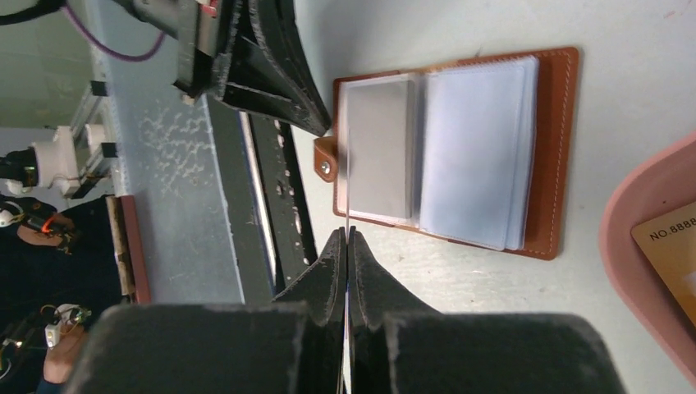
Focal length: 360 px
I'm trying to tell which is farther from the camera, the spot at (298, 159) or the spot at (590, 264). Answer in JSON. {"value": "spot at (298, 159)"}
Is the spot at (552, 165) less than 31 cm from the camera? Answer in JSON. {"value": true}
How far is the spot at (337, 275) to the spot at (590, 264)? (in cm) No need to be exact. Answer in JSON. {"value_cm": 14}
